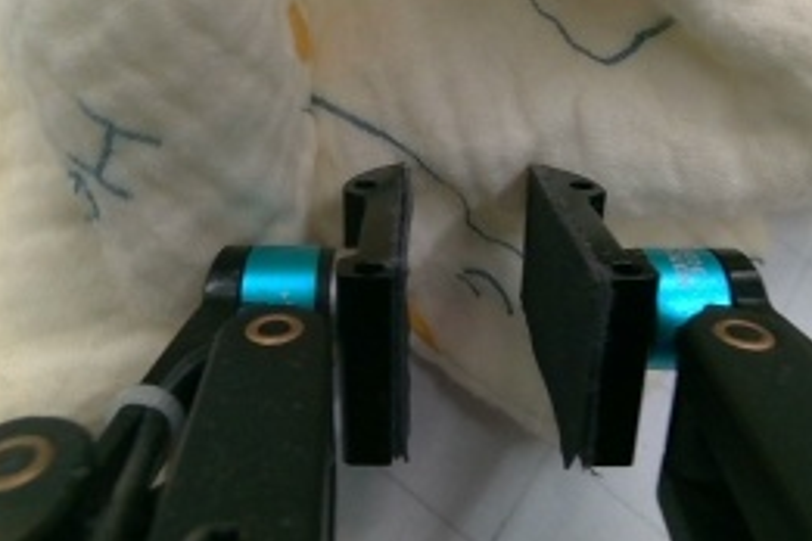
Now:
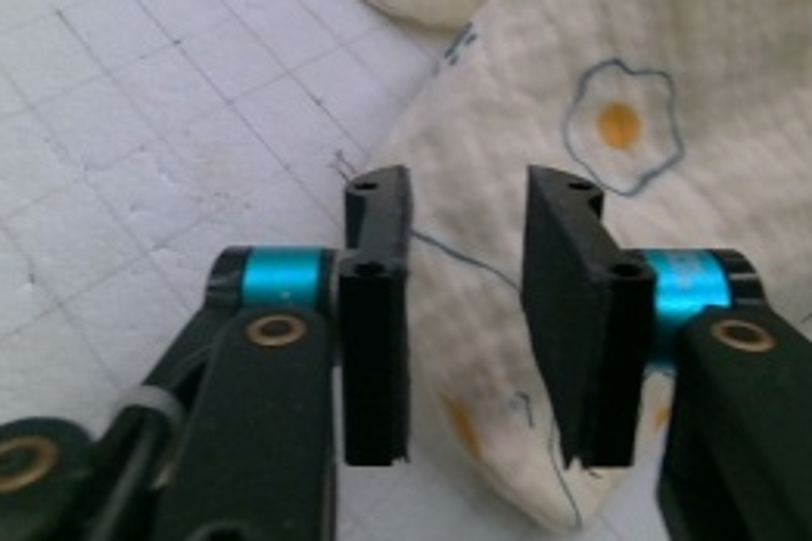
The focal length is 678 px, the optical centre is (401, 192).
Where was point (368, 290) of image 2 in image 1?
on the gripper
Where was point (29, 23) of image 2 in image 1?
out of view
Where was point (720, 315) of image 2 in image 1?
on the gripper
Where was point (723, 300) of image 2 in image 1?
on the gripper
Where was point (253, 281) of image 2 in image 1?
on the gripper
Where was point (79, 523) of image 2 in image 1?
on the gripper
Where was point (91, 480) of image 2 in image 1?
on the gripper
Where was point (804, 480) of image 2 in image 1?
on the gripper
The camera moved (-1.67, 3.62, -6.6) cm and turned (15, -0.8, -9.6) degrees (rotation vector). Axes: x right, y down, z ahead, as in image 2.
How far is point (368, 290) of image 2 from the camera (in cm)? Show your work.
In image 1: it moves with the camera, so can't triangulate
Depth by eye ≈ 7.3 cm
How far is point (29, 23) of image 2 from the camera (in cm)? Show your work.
In image 1: out of view, so can't triangulate
Depth by eye ≈ 17.0 cm
